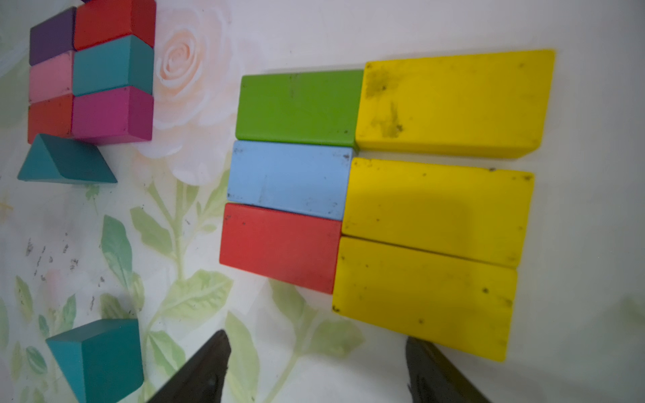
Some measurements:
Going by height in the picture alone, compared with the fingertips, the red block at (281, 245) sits higher.
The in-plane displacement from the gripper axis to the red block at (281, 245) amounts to 17 mm left and 27 mm up.
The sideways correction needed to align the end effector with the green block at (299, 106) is 9 mm left.
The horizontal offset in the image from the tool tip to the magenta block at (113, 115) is 135 mm left.
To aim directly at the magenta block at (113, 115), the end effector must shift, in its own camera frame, up.
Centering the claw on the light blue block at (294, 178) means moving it 11 mm left and 54 mm up.
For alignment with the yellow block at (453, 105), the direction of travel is right.
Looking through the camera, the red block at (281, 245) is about 105 mm away.
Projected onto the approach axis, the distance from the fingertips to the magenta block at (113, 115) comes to 95 mm.
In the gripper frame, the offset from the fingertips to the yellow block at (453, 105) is 49 mm right, 83 mm up and 27 mm forward.
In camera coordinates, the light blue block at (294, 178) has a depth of 103 mm.
